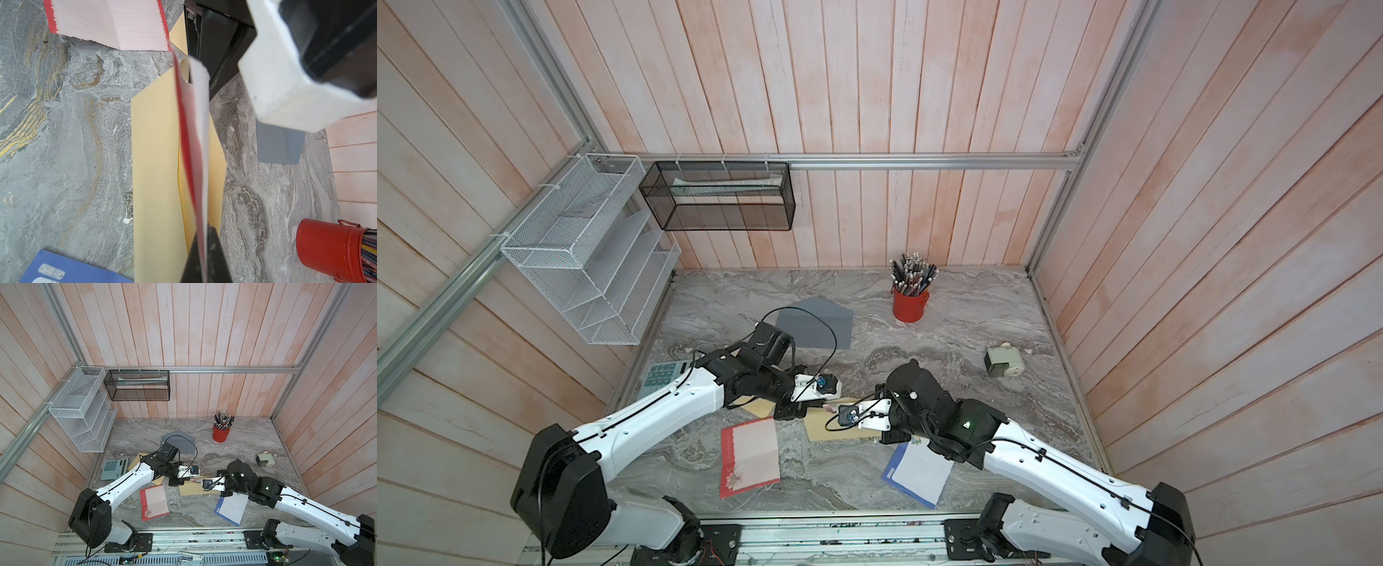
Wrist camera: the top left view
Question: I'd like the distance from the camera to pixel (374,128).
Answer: about 0.451 m

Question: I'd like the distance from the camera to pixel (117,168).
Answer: about 0.260 m

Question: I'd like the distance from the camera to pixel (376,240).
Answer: about 0.282 m

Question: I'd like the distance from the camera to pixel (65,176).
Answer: about 0.235 m

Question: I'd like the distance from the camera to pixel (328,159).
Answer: about 0.510 m

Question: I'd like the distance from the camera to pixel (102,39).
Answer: about 0.270 m

